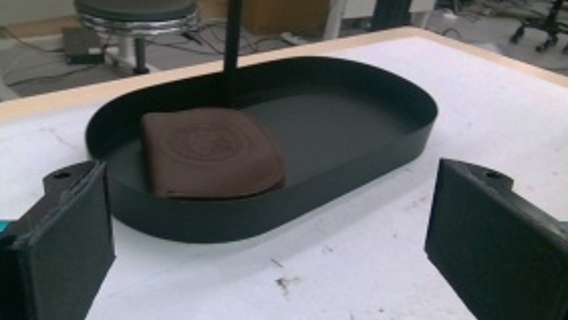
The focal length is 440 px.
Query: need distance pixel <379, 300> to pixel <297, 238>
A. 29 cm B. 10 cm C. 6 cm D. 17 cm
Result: C. 6 cm
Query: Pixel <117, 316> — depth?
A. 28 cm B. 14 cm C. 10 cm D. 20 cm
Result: D. 20 cm
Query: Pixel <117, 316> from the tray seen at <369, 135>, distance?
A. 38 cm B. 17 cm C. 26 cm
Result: C. 26 cm
